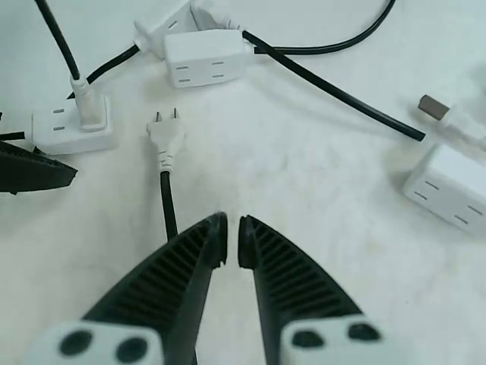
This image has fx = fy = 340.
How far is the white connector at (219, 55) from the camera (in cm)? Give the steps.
Real size ≈ 5.5 cm
Endpoints: (166, 62), (252, 52)
Size in the image = √((252 - 166)² + (62 - 52)²) = 87 px
Distance = focal length · real size / size in the image = 340 · 5.5 / 87 = 21.5 cm
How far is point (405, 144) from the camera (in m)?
0.199
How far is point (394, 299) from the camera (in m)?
0.174
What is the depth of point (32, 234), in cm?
20.5
